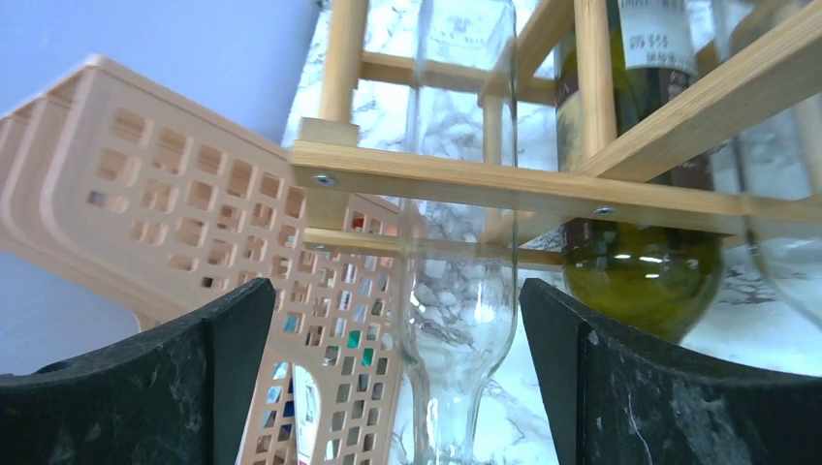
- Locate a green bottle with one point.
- (640, 262)
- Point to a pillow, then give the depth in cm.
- This photo doesn't show any pillow.
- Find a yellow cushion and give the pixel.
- I can't spot any yellow cushion.
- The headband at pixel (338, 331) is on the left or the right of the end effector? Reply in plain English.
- I can't spot any headband.
